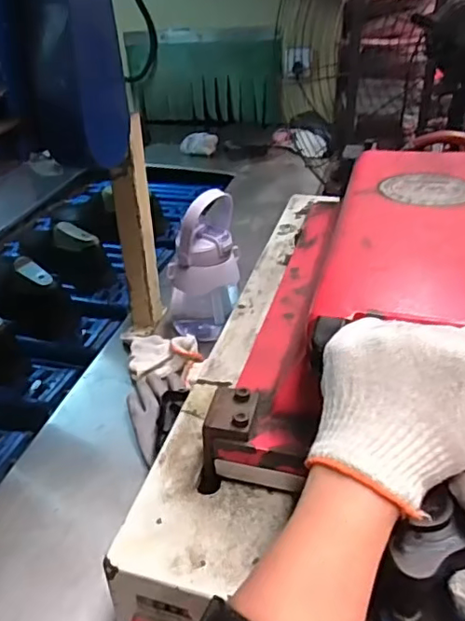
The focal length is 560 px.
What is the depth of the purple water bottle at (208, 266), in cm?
86.1
